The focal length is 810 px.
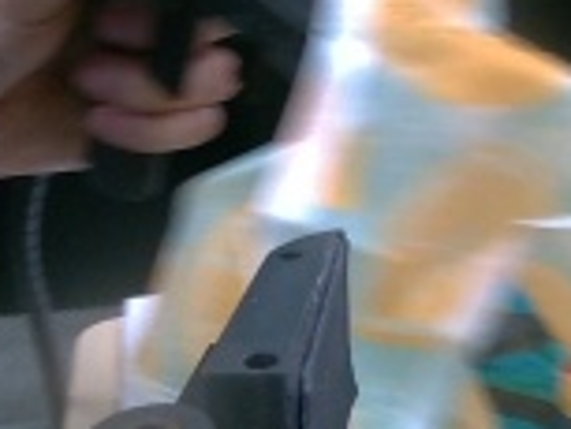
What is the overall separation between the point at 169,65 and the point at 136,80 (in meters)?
0.019

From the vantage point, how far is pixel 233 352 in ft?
0.264

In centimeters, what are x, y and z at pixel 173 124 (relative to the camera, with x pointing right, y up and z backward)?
(-4.1, 3.4, -32.4)

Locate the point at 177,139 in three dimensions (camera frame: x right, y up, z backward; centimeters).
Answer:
(-4.0, 2.9, -32.9)

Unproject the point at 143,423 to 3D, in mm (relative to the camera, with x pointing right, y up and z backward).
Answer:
(-12, -18, -74)

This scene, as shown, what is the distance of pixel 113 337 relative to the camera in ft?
1.722

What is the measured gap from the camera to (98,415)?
0.458 metres

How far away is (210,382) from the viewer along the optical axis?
0.077 metres

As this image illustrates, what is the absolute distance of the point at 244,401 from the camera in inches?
3.03

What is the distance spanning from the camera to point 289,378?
0.076m

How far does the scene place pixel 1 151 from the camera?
34.5 centimetres

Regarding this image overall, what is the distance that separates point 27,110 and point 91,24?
53 millimetres

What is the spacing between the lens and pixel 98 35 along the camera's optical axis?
30.5 centimetres

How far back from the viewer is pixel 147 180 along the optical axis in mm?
345
